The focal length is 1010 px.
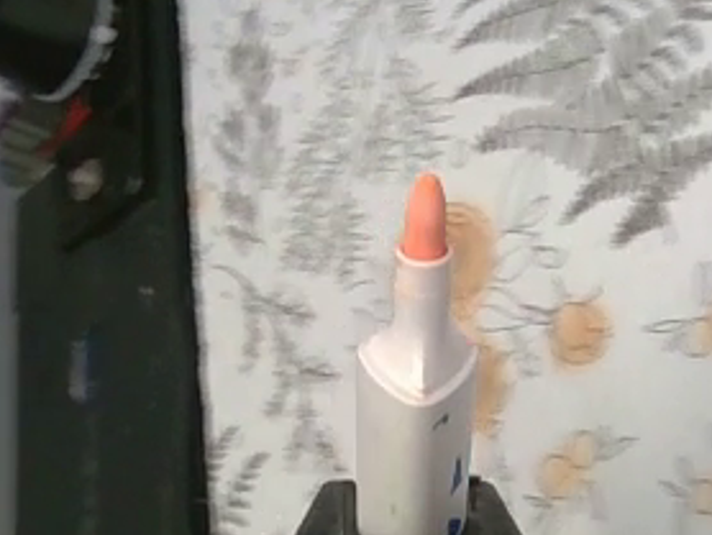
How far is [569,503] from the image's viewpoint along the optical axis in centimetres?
25.2

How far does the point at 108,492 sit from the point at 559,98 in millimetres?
235

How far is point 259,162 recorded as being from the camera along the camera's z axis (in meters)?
0.389

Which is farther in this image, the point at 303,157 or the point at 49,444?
the point at 49,444

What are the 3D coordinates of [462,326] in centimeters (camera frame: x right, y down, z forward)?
(3.1, 1.8, 29.4)

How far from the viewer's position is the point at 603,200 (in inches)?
10.74

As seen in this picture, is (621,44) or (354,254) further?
(354,254)

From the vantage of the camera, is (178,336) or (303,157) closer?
(303,157)

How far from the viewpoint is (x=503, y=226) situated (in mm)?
295

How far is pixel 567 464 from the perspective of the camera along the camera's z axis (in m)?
0.256

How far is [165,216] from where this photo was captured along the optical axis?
0.429 m

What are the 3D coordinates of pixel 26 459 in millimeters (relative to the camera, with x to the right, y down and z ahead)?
(-147, 86, 453)

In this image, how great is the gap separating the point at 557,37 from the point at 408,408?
0.225 metres

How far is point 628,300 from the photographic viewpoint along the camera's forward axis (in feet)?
0.844

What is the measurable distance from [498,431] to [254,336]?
0.383ft

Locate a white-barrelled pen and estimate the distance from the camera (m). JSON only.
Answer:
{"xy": [421, 423], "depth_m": 0.100}

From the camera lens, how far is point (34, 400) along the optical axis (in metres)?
0.462

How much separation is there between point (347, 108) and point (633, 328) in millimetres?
148
